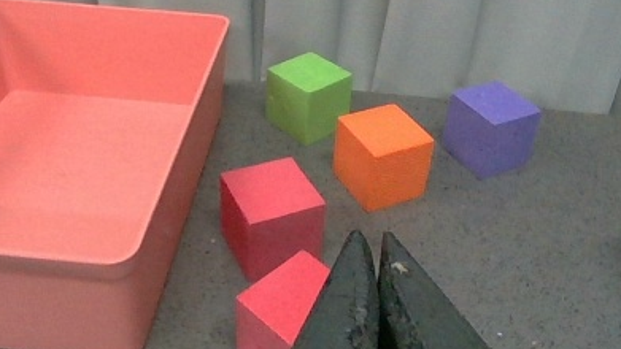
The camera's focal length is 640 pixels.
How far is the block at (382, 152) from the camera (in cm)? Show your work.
Real span ~ 8.5 cm
Edge pixels: (371, 108), (395, 203)
Apparent span = sqrt((395 - 371)**2 + (203 - 108)**2) = 98 px
Distance = focal length * real span / apparent span = 640 * 8.5 / 98 = 55.5 cm
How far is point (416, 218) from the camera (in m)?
0.537
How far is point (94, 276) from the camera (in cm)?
34.4
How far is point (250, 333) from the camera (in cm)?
38.2
